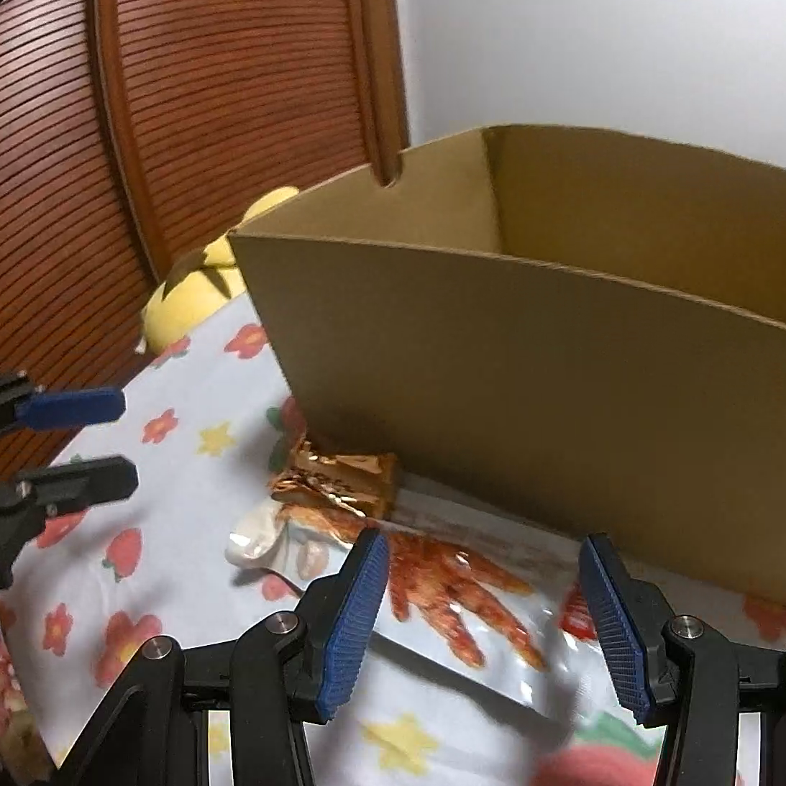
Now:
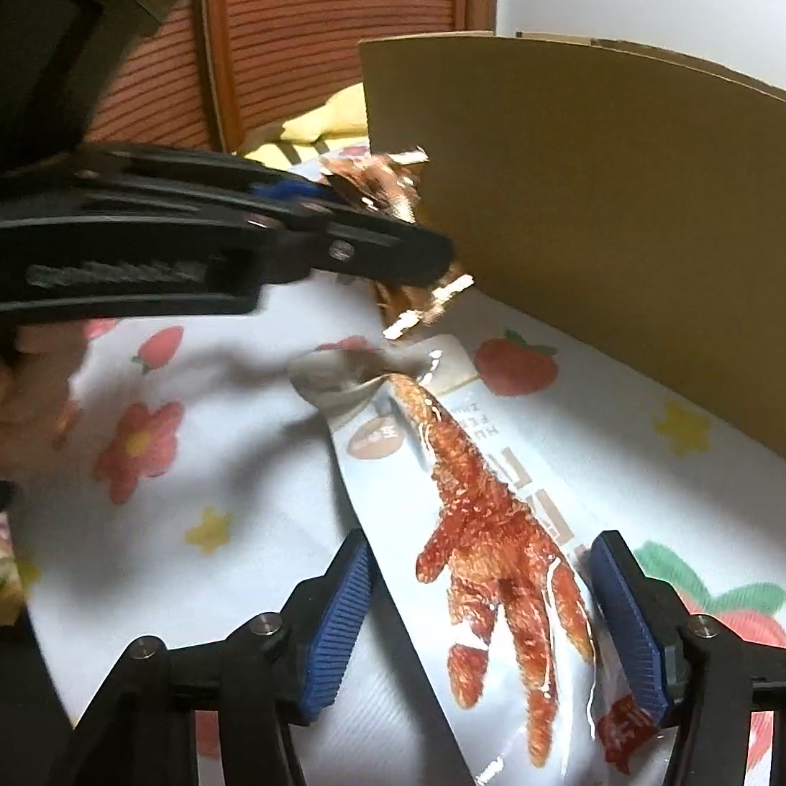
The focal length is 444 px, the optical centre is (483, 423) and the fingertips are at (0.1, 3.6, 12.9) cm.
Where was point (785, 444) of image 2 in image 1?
[721, 575]
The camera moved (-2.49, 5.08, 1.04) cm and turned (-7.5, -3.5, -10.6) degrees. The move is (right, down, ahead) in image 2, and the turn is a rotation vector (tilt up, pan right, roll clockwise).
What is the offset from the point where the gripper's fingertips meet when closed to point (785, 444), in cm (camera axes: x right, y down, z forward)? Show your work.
In image 1: (721, 575)
Lens distortion: too large to triangulate
Estimated depth: about 14.5 cm
Right of the camera: about 11.9 cm
Down from the camera: about 0.8 cm
From the fingertips = (right, down, depth) - fingertips = (11.9, 0.8, 14.5) - (0.1, 3.6, 12.9) = (11.8, -2.8, 1.6) cm
Between the fingers? no
